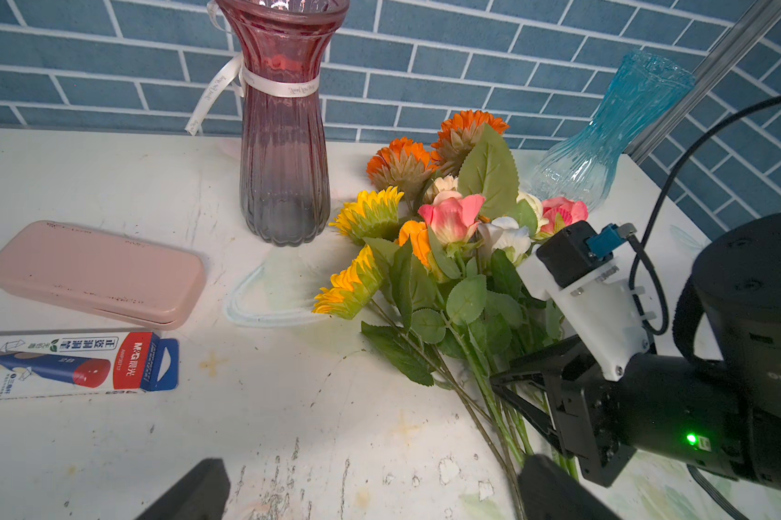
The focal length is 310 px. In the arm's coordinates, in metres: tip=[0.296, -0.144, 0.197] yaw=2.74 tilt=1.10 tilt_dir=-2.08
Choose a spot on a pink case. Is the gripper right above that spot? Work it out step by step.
Pink case: at (62, 265)
Where the gripper would land: (322, 499)
Offset right in the image ≈ -0.247 m
Offset up in the image ≈ 0.160 m
Image right, in the arm's axes = (cos(yaw), sin(yaw)) = (cos(2.74), sin(2.74)) = (-0.920, 0.391)
Image up, in the arm's axes = (-sin(yaw), cos(yaw)) = (-0.391, -0.920)
Move = offset right × image right + offset up × image up = -0.247 × (-0.920, 0.391) + 0.160 × (-0.391, -0.920) = (0.165, -0.244) m
Target = tip + move = (0.296, -0.144) + (0.165, -0.244) = (0.461, -0.388) m
Distance to move = √(0.165² + (-0.244)²) = 0.295 m
Lined up (within 0.02 m)? 0.295 ≥ 0.02, so no
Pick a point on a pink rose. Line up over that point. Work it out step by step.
Pink rose: at (452, 212)
Where the gripper would land: (322, 499)
Offset right in the image ≈ 0.103 m
Offset up in the image ≈ 0.227 m
Image right, in the arm's axes = (cos(yaw), sin(yaw)) = (cos(2.74), sin(2.74)) = (-0.920, 0.391)
Image up, in the arm's axes = (-sin(yaw), cos(yaw)) = (-0.391, -0.920)
Move = offset right × image right + offset up × image up = 0.103 × (-0.920, 0.391) + 0.227 × (-0.391, -0.920) = (-0.184, -0.169) m
Target = tip + move = (0.296, -0.144) + (-0.184, -0.169) = (0.112, -0.313) m
Distance to move = √((-0.184)² + (-0.169)²) = 0.250 m
Lined up already (within 0.02 m)? 0.250 ≥ 0.02, so no
